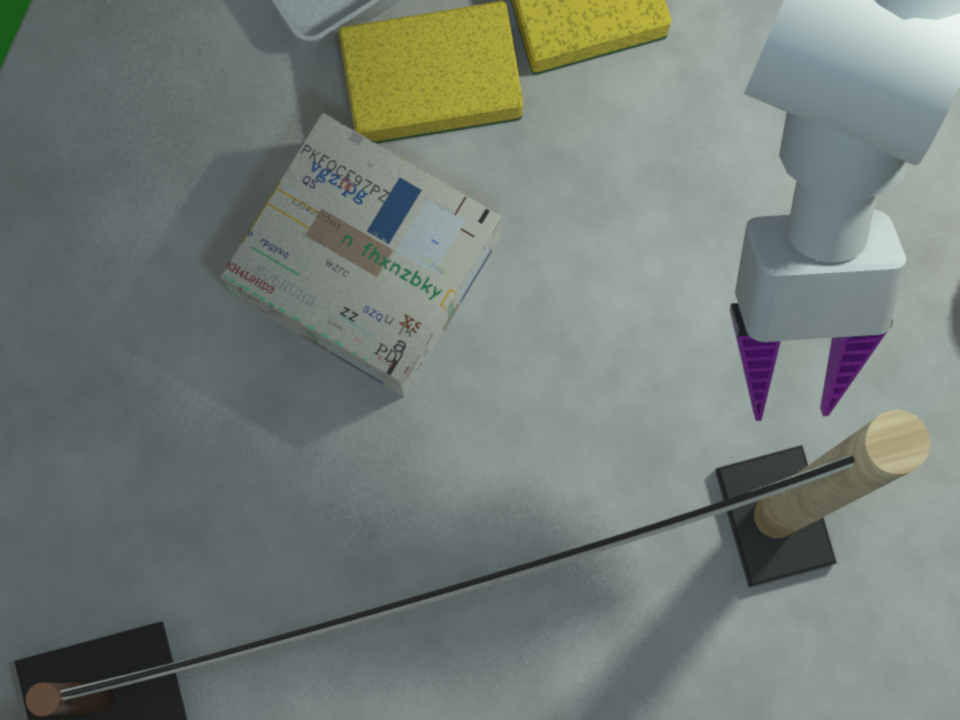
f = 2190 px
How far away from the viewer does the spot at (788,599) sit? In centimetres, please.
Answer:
144 centimeters.
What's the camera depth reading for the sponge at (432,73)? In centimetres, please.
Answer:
145 centimeters.
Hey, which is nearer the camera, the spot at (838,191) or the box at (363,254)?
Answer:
The spot at (838,191).
